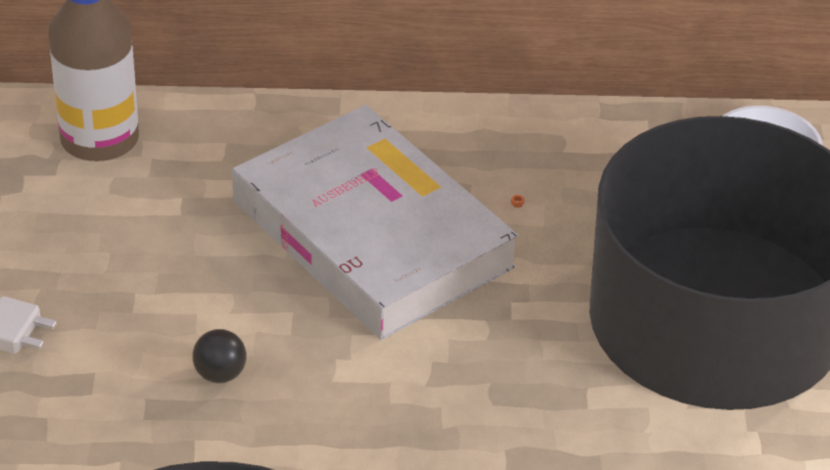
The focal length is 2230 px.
What distance separates the book at (374, 220) from the camera?
Options: 122cm | 172cm
Answer: 172cm
What depth does the camera see the charger at (21, 324) at?
Options: 76cm | 166cm | 790cm | 362cm
Answer: 166cm
How far would I have to move to get from the ball at (219, 355) to the spot at (726, 276) in a straight line?
Options: 40cm | 21cm | 77cm
Answer: 40cm
How far does the spot at (310, 195) lie from the point of view of this shot?
Options: 355cm | 174cm | 723cm
Answer: 174cm
Give me the range from the camera to the ball at (219, 355).
Options: 351cm | 161cm | 34cm | 74cm
Answer: 161cm
Depth check: is the spot at (158, 132) in front of the spot at (372, 87) from the camera's point of view?
Options: No | Yes
Answer: Yes
I need to know: is the spot at (689, 271) over 80cm from the camera?
Options: Yes | No
Answer: Yes
